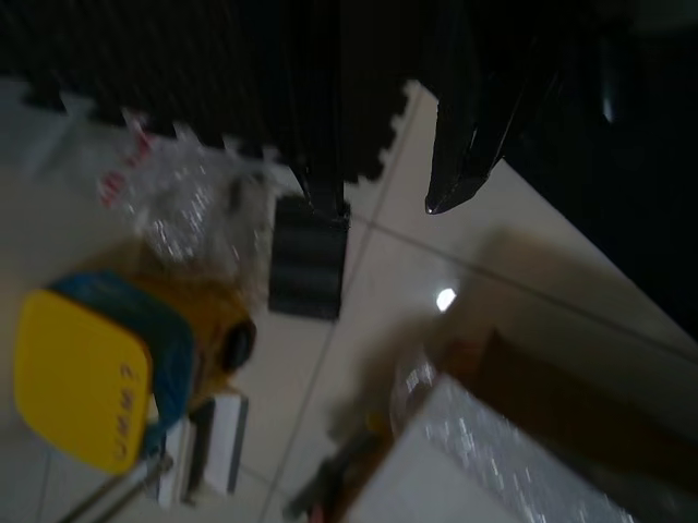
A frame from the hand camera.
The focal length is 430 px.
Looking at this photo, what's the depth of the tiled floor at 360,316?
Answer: 71.5 cm
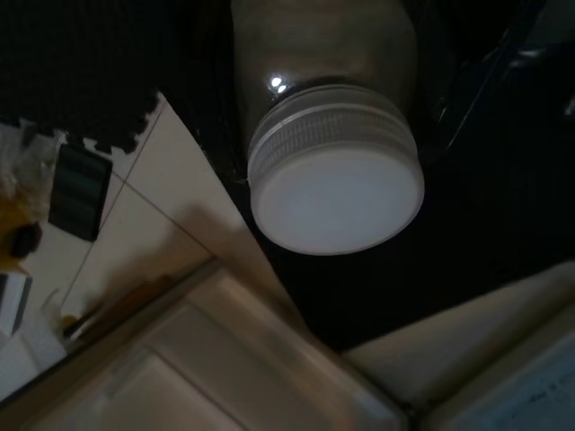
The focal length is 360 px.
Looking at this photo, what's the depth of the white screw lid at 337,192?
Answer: 6.5 cm
